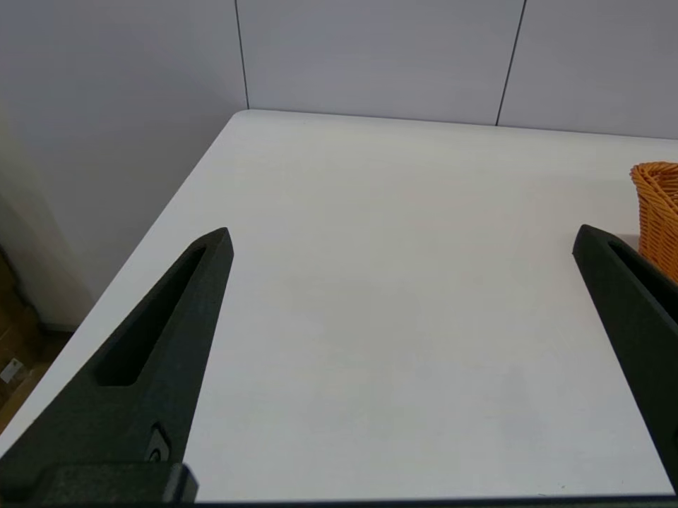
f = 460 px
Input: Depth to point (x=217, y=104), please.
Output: 68.9 centimetres
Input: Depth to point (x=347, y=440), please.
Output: 29.5 centimetres
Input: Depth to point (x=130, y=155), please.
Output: 76.3 centimetres
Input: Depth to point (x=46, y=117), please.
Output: 73.4 centimetres
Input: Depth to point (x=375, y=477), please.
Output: 27.6 centimetres
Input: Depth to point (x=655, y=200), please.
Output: 38.1 centimetres
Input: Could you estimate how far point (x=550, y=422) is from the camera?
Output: 30.6 centimetres
